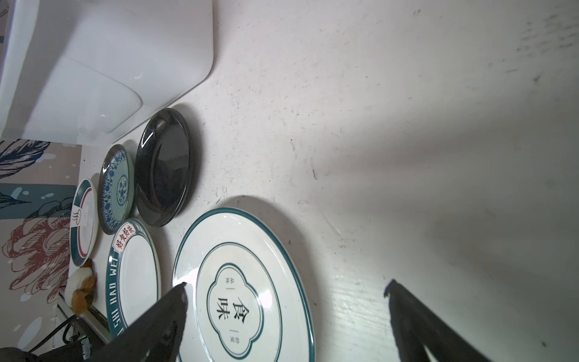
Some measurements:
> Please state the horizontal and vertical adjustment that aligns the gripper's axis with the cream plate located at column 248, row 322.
Shift 3.6 cm left and 11.0 cm down.
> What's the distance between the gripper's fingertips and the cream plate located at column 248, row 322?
Something like 12.6 cm.
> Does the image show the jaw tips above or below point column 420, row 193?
In the image, the jaw tips are below point column 420, row 193.
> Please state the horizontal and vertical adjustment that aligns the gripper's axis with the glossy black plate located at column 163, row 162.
You'd move 17.9 cm left and 2.7 cm down.
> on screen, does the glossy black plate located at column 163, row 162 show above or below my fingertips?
In the photo, the glossy black plate located at column 163, row 162 is above the fingertips.
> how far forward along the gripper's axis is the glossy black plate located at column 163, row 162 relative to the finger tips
21.5 cm forward.
